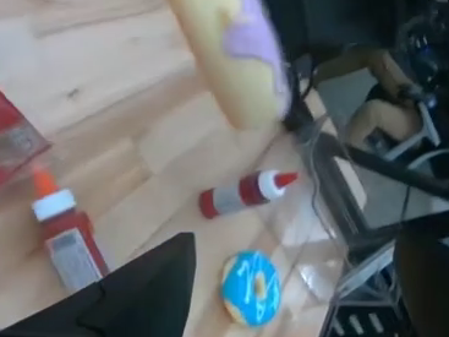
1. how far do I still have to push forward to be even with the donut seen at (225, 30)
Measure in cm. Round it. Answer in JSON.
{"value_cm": 4}
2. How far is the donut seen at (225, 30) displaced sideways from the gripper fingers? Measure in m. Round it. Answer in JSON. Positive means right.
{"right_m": -0.02}
